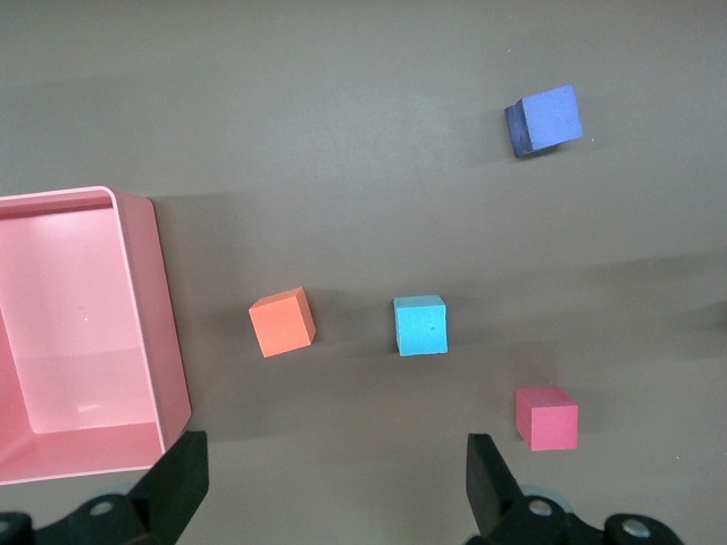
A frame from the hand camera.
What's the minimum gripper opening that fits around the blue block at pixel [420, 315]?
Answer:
The blue block at pixel [420, 315]: about 5.7 cm.
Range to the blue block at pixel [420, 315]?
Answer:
I'd say 51.8 cm.
